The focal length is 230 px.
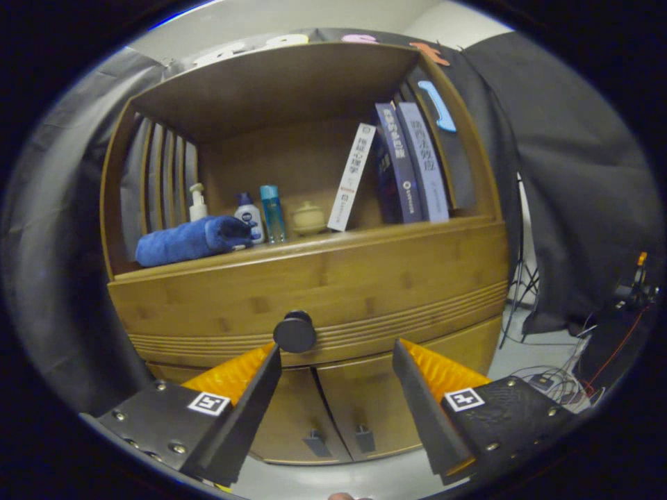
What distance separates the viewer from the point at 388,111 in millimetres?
342

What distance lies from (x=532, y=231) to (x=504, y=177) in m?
0.350

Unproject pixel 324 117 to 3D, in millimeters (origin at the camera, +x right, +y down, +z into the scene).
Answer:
(-27, -428, 537)

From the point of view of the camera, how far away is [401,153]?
34.9 cm

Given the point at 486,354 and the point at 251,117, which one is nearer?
the point at 486,354

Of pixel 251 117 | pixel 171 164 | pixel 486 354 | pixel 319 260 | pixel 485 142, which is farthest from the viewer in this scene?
pixel 485 142

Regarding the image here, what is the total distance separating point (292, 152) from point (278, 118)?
12.2 centimetres

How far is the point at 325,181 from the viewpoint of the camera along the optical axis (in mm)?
568

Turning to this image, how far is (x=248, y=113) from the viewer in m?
0.433

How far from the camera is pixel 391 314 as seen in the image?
0.726ft

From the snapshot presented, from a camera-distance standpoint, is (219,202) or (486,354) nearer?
(486,354)

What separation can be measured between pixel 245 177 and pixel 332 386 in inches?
22.44

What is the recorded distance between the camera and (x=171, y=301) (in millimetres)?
203

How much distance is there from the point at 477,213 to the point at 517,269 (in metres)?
0.928

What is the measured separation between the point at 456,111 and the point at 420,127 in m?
0.081

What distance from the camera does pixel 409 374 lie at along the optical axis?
101mm

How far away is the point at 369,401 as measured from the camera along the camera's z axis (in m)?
0.231

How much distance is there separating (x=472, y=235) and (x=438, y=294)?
0.282 ft

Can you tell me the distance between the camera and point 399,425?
0.243 metres

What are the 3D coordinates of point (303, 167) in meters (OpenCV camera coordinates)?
(-0.078, -0.249, 0.561)

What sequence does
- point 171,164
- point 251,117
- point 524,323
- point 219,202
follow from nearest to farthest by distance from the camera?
point 171,164
point 251,117
point 219,202
point 524,323

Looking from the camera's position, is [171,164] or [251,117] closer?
[171,164]

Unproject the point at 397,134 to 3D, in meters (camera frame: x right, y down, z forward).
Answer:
(0.111, -0.239, 0.346)
